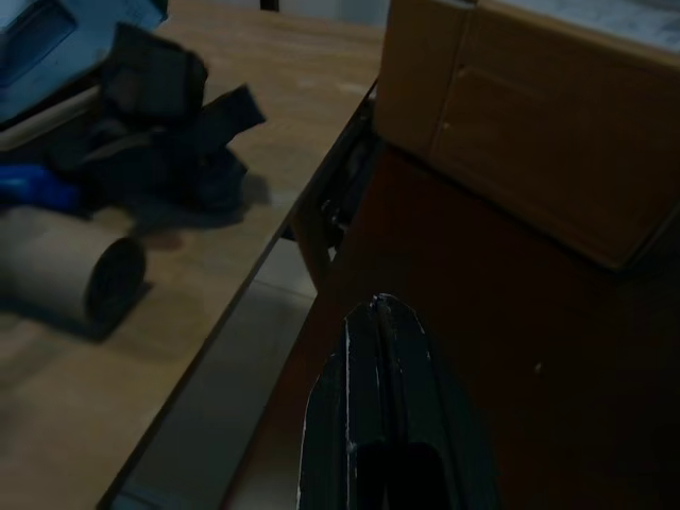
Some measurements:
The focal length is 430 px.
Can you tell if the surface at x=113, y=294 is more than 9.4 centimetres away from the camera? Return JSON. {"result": true}
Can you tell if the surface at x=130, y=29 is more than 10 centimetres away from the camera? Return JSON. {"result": true}
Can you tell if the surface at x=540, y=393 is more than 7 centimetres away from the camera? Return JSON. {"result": true}
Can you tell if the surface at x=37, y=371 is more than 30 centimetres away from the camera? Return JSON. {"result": false}
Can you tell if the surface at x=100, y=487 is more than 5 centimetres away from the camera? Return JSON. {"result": true}
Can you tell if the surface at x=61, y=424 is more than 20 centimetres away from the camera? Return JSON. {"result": false}
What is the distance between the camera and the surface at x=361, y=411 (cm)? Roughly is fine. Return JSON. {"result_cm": 7}
